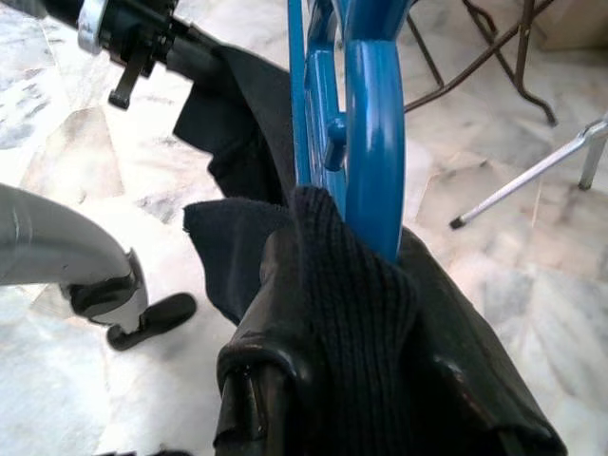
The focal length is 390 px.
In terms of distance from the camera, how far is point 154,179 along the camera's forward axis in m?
1.01

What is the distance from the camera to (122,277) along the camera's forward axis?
477 mm

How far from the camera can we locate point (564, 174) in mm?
1116

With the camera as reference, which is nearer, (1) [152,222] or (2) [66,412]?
(2) [66,412]

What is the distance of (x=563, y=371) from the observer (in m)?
0.86

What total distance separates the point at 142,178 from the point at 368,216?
3.446 feet

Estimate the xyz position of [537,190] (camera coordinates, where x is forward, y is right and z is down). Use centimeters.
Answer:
(108.0, 66.1, -9.2)

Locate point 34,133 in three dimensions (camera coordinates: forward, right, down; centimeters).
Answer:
(104.1, -73.3, -24.4)

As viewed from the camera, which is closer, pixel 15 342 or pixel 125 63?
pixel 125 63

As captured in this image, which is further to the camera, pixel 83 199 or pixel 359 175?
pixel 83 199

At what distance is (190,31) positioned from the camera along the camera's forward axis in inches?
10.82

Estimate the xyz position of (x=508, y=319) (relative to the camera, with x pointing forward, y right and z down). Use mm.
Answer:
(905, 487, 229)

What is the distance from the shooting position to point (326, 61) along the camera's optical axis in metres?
0.13

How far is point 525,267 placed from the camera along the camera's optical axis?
0.97 m

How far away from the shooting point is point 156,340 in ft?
2.65

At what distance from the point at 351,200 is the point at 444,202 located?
3.422 feet

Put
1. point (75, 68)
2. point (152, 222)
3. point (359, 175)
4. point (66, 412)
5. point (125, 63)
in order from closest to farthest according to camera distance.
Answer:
point (359, 175) → point (125, 63) → point (66, 412) → point (152, 222) → point (75, 68)

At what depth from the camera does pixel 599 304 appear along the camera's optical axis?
0.94 meters

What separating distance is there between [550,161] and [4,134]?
1.38m

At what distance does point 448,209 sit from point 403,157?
3.399 feet

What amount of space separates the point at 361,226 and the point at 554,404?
40.19 inches

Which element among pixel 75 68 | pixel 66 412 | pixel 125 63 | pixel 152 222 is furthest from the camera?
pixel 75 68

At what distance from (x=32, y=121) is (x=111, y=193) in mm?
340
